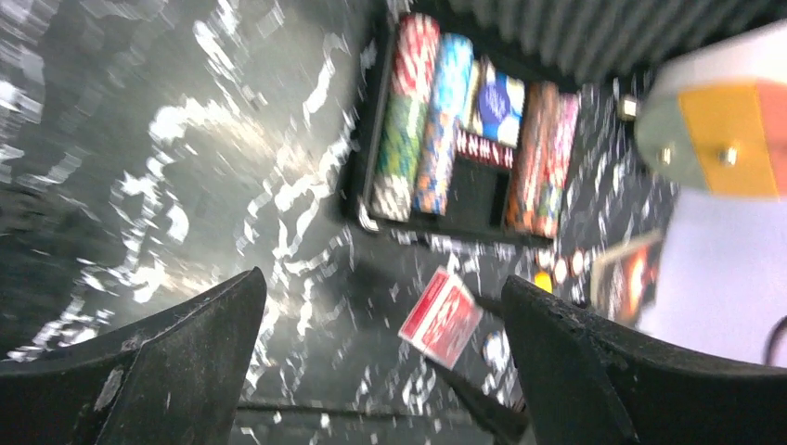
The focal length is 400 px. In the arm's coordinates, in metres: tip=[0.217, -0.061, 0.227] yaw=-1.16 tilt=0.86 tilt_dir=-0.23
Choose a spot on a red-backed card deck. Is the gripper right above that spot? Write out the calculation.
Red-backed card deck: at (441, 324)
Spot straight below the gripper: (227, 197)
Error right in the picture ≈ 0.133 m
Error up in the picture ≈ -0.104 m
Picture right, in the arm's axes = (cos(yaw), sin(yaw)) = (cos(-1.16), sin(-1.16)) = (0.399, -0.917)
Picture up, in the arm's axes = (-sin(yaw), cos(yaw)) = (0.917, 0.399)
Move = error right × picture right + error up × picture up = 0.133 × (0.399, -0.917) + (-0.104) × (0.917, 0.399) = (-0.042, -0.163) m
Goal = tip + move = (0.217, -0.061) + (-0.042, -0.163) = (0.175, -0.224) m
Distance to move = √((-0.042)² + (-0.163)²) = 0.168 m
Lined up (within 0.02 m)? 0.168 ≥ 0.02, so no
